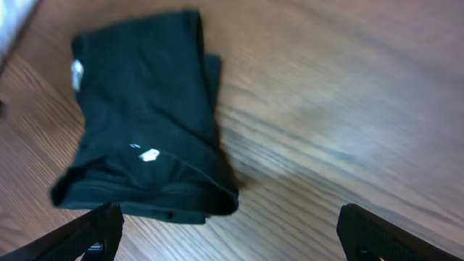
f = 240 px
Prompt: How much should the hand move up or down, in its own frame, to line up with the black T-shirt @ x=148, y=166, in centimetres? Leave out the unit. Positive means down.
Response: 4.4

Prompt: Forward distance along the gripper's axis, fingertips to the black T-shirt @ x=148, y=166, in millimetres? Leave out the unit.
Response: 102

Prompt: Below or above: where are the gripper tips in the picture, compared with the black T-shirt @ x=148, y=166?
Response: below

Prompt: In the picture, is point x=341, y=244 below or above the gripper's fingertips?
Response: below

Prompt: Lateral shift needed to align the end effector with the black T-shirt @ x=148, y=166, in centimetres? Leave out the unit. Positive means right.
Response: -7.1

